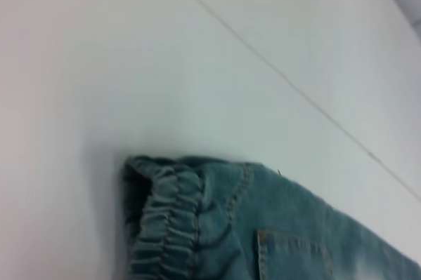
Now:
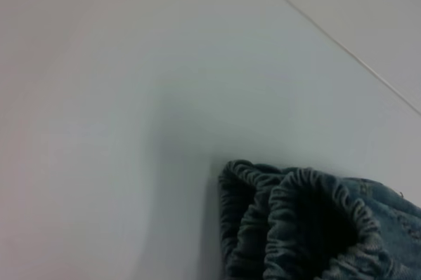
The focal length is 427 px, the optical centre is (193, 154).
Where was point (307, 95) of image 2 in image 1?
[199, 81]
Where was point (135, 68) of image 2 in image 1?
[41, 56]
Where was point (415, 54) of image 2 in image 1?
[296, 45]
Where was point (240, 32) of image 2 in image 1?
[139, 24]
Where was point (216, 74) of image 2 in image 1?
[117, 62]
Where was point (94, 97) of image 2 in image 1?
[3, 82]
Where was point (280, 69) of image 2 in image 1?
[176, 58]
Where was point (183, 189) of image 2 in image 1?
[87, 163]
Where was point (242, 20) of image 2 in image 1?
[141, 12]
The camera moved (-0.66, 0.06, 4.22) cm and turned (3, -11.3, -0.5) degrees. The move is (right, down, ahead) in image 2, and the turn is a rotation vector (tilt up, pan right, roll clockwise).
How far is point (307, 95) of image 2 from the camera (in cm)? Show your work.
In image 1: (199, 81)
Lens distortion: small
Corrected for the turn = (199, 81) rotated by (-3, 11.3, 0.5) degrees = (285, 103)
Disparity in x = 285 - 307 = -22 px
Pixels from centre = 285 - 193 = 92 px
Depth = (focal length · move right - pixels from centre · move ahead) / disparity = (427 · (-0.66) - 92 · 4.22) / (-22) = (-281.82 - 388.24) / (-22) = -670.06 / (-22) = 30.5 cm
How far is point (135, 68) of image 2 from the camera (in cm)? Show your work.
In image 1: (41, 56)
Lens distortion: small
Corrected for the turn = (41, 56) rotated by (-3, 11.3, 0.5) degrees = (133, 83)
Disparity in y = 83 - 68 = 15 px
Pixels from centre = 83 - 154 = -71 px
Depth = (focal length · move down - pixels from centre · move ahead) / disparity = (427 · 0.06 - (-71) · 4.22) / 15 = (25.62 - (-299.62)) / 15 = 325.24 / 15 = 21.7 cm
